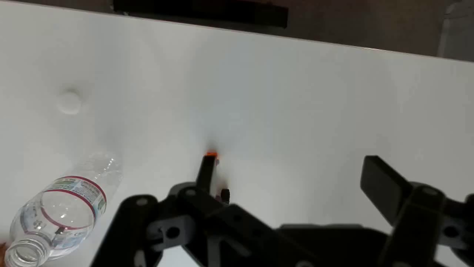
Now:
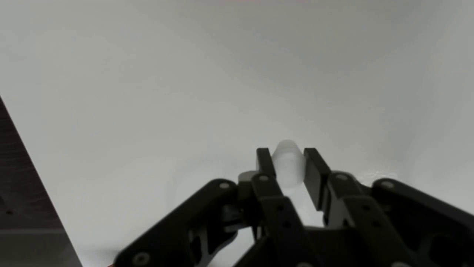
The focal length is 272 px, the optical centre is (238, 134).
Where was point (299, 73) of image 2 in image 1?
[52, 89]
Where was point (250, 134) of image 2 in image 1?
[21, 122]
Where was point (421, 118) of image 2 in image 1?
[124, 123]
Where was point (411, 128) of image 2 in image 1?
[120, 128]
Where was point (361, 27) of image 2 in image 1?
[86, 70]
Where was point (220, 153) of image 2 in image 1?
out of view
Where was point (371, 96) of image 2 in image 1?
[95, 107]
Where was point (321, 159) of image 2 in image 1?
on the gripper
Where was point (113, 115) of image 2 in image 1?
out of view
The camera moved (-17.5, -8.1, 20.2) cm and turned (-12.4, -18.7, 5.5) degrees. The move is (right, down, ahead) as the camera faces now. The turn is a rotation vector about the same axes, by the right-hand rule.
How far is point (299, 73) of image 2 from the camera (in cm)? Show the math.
Match in image 1: (52, 89)
Lens distortion: small
With the camera's turn undone = (52, 89) rotated by (12.4, 18.7, -5.5) degrees = (151, 49)
Disparity in x = 151 - 299 = -148 px
Pixels from centre = 151 - 238 = -87 px
Depth = (focal length × move right - pixels from centre × move ahead) / disparity = (272 × (-17.5) - (-87) × 20.2) / (-148) = (-4760 - (-1757.4)) / (-148) = -3002.6 / (-148) = 20.3 cm
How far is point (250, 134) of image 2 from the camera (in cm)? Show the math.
Match in image 1: (21, 122)
Lens distortion: small
With the camera's turn undone = (21, 122) rotated by (12.4, 18.7, -5.5) degrees = (134, 83)
Disparity in x = 134 - 250 = -116 px
Pixels from centre = 134 - 238 = -104 px
Depth = (focal length × move right - pixels from centre × move ahead) / disparity = (272 × (-17.5) - (-104) × 20.2) / (-116) = (-4760 - (-2100.8)) / (-116) = -2659.2 / (-116) = 22.9 cm
